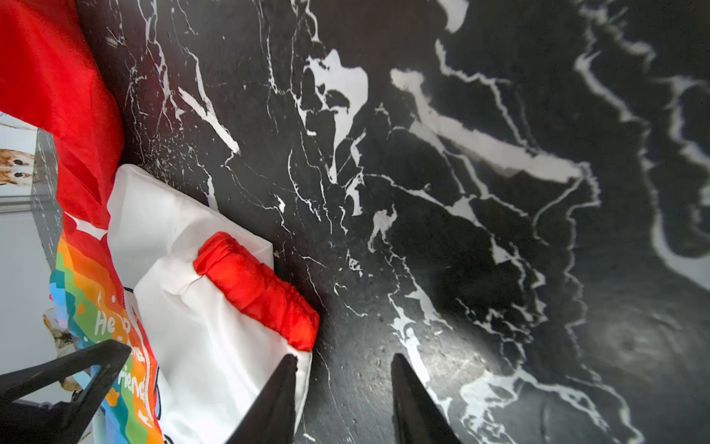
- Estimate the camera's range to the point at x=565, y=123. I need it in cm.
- The point at x=565, y=123 sits about 7.6 centimetres away.
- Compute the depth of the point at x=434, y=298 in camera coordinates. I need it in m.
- 0.107 metres from the camera.
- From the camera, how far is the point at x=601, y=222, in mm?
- Its depth is about 75 millimetres.
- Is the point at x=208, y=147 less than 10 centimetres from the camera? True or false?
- False
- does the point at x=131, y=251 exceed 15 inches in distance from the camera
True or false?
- False
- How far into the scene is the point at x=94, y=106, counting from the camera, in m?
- I'd say 0.226 metres.
